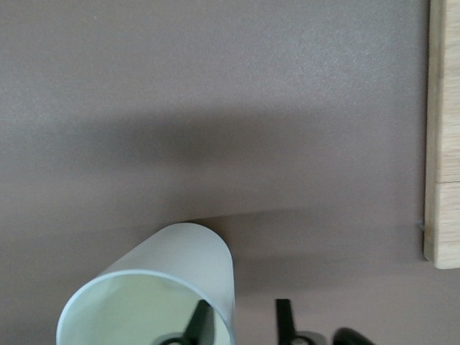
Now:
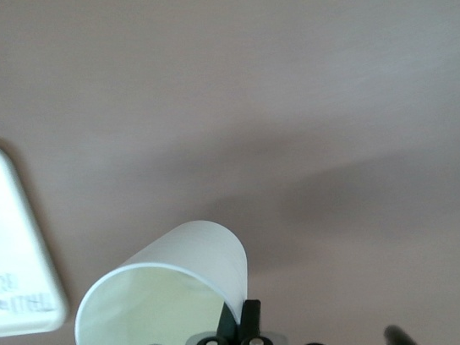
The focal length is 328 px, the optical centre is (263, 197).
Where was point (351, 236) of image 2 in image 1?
[33, 206]
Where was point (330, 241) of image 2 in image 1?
[3, 210]
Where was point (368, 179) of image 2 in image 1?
[50, 124]
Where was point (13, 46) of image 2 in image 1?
out of view
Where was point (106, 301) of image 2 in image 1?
moved
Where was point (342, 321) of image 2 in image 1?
[32, 325]
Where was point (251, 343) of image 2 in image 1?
on the gripper
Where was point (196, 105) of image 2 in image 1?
out of view
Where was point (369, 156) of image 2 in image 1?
[48, 89]
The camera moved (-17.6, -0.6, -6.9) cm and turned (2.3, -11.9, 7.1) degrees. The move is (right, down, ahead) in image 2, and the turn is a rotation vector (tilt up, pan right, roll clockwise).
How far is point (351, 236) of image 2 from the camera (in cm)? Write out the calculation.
In image 1: (33, 206)
Lens distortion: small
Corrected for the turn = (33, 206) rotated by (-2.3, 11.9, -7.1) degrees = (125, 239)
Disparity in x = 125 - 351 = -226 px
Pixels from centre = 125 - 263 = -138 px
Depth = (focal length * move right - pixels from centre * move ahead) / disparity = (328 * (-17.6) - (-138) * (-6.9)) / (-226) = (-5772.8 - 952.2) / (-226) = -6725 / (-226) = 29.8 cm
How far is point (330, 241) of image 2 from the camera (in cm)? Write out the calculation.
In image 1: (3, 210)
Lens distortion: small
Corrected for the turn = (3, 210) rotated by (-2.3, 11.9, -7.1) degrees = (102, 245)
Disparity in x = 102 - 330 = -228 px
Pixels from centre = 102 - 263 = -161 px
Depth = (focal length * move right - pixels from centre * move ahead) / disparity = (328 * (-17.6) - (-161) * (-6.9)) / (-228) = (-5772.8 - 1110.9) / (-228) = -6883.7 / (-228) = 30.2 cm
